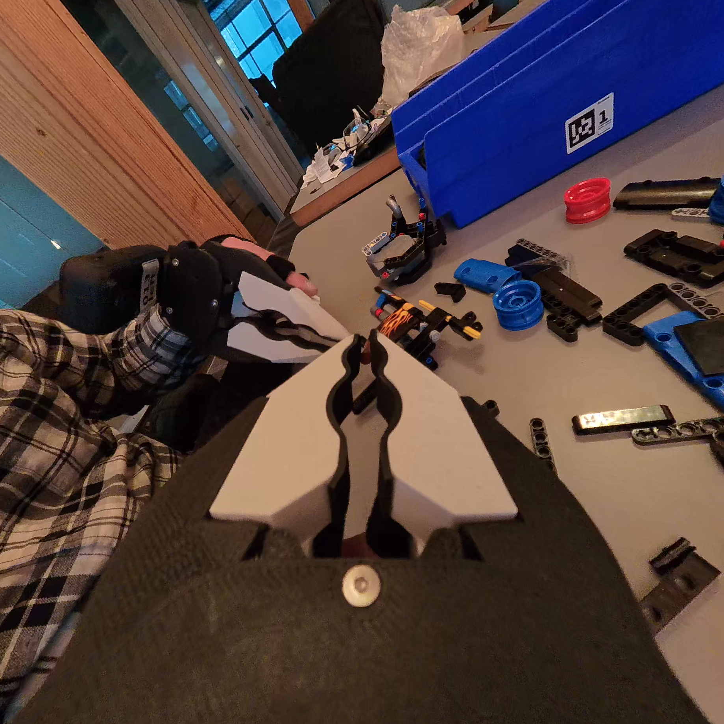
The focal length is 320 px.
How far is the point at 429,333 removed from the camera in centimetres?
21.3

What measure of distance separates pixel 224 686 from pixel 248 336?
242 mm

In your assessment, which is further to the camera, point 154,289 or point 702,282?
point 154,289

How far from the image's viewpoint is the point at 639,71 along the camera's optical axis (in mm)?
265

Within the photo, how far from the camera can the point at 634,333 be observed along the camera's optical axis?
176mm

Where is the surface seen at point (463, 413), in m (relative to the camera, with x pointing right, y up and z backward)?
(0.028, -0.014, -0.088)

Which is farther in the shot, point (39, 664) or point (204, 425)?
point (204, 425)

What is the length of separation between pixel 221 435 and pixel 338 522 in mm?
142

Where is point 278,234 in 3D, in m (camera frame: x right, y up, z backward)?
(-0.991, 1.509, -3.801)

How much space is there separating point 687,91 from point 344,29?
0.86 meters

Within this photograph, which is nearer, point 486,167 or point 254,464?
point 254,464

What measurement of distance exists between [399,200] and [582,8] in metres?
0.28

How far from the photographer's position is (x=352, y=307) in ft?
1.19

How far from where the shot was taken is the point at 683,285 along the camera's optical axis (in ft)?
0.58

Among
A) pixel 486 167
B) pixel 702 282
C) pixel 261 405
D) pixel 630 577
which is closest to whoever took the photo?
pixel 261 405

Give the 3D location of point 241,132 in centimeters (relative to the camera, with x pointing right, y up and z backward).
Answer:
(-157.8, 301.0, -422.0)

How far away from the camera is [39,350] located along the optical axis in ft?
1.09

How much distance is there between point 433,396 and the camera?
0.309 feet

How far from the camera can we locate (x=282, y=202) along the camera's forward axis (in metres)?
4.63

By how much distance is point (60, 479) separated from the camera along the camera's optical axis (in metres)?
0.26

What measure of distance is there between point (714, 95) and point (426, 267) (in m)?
0.28

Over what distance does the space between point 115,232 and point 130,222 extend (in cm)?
4.2

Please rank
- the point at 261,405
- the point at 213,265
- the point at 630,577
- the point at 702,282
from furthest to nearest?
the point at 213,265 → the point at 702,282 → the point at 630,577 → the point at 261,405
